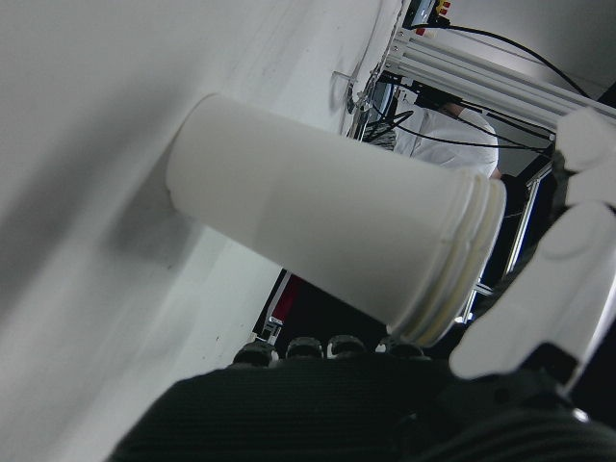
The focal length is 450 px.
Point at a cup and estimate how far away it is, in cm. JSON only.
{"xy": [317, 221], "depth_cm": 15.8}
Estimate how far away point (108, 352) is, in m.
0.197
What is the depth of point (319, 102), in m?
0.401
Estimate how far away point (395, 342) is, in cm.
16.2
